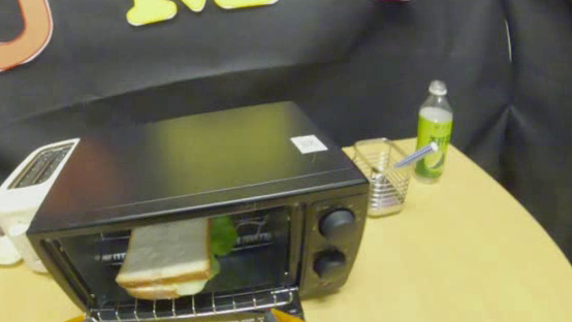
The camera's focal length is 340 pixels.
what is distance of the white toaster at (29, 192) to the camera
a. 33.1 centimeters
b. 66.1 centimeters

a

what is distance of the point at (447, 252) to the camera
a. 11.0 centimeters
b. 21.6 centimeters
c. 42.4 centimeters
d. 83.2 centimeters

c

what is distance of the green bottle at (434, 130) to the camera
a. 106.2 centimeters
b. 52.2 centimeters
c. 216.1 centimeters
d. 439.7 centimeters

b

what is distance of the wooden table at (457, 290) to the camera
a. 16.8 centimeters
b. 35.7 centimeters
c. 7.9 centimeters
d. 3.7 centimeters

b

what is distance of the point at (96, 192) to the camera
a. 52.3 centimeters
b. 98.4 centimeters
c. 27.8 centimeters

c

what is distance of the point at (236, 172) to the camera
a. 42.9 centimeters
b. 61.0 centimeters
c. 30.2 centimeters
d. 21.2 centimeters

c

